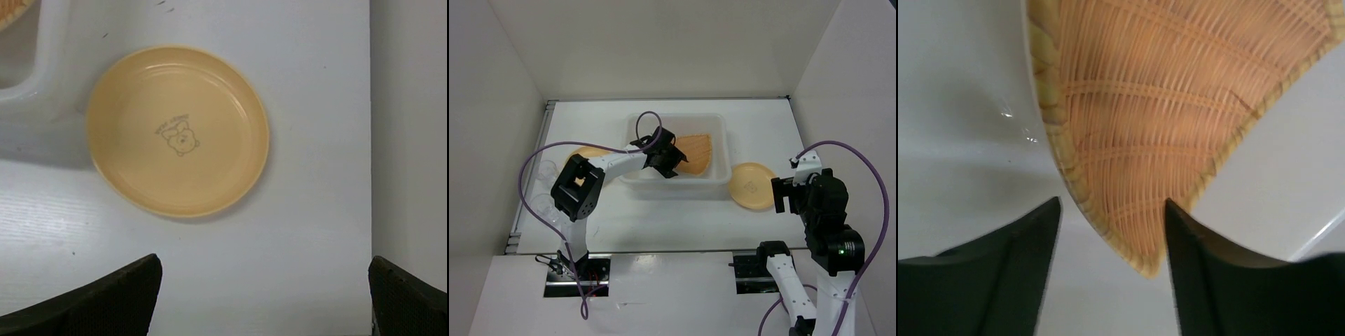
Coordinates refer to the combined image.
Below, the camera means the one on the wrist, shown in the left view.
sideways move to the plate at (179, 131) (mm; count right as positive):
-109
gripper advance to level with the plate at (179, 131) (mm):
259
